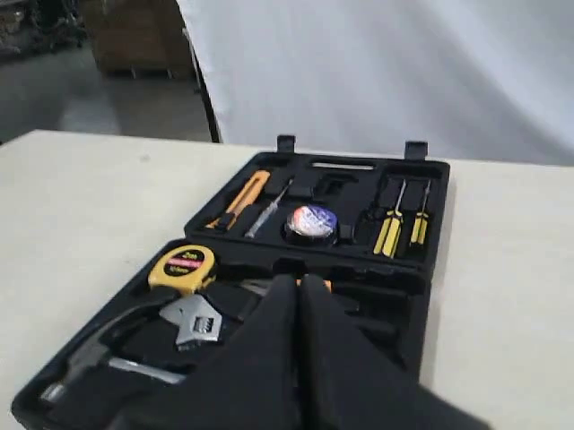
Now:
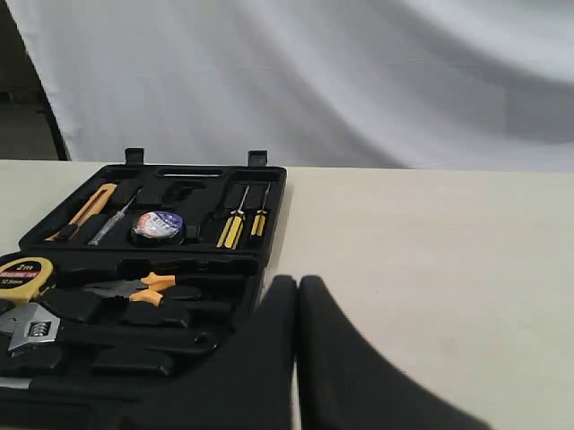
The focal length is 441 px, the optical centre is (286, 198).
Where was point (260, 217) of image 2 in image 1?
[421, 221]
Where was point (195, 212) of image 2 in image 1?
[348, 210]
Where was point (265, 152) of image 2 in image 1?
[424, 143]
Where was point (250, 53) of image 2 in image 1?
[408, 27]
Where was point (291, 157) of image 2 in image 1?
[443, 143]
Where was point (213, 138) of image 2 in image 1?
[358, 120]
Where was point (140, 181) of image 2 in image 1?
[291, 170]
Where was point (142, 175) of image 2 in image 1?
[293, 163]
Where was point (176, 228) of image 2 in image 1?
[330, 227]
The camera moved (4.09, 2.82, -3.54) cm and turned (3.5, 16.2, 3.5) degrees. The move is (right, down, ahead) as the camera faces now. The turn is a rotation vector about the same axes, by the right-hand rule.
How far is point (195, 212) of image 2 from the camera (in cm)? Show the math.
In image 1: (348, 210)
Lens distortion: small
With the camera's turn undone = (348, 210) rotated by (-3.5, -16.2, -3.5) degrees = (224, 237)
Disparity in x = 224 - 195 = 29 px
Pixels from centre = 224 - 286 = -62 px
Depth = (focal length × move right - pixels from centre × move ahead) / disparity = (441 × 4.09 - (-62) × (-3.54)) / 29 = (1803.69 - 219.48) / 29 = 1584.21 / 29 = 54.6 cm
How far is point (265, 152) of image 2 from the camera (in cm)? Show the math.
In image 1: (424, 143)
Lens distortion: small
With the camera's turn undone = (424, 143) rotated by (-3.5, -16.2, -3.5) degrees = (292, 168)
Disparity in x = 292 - 265 = 27 px
Pixels from centre = 292 - 286 = 6 px
Depth = (focal length × move right - pixels from centre × move ahead) / disparity = (441 × 4.09 - 6 × (-3.54)) / 27 = (1803.69 - (-21.24)) / 27 = 1824.93 / 27 = 67.6 cm
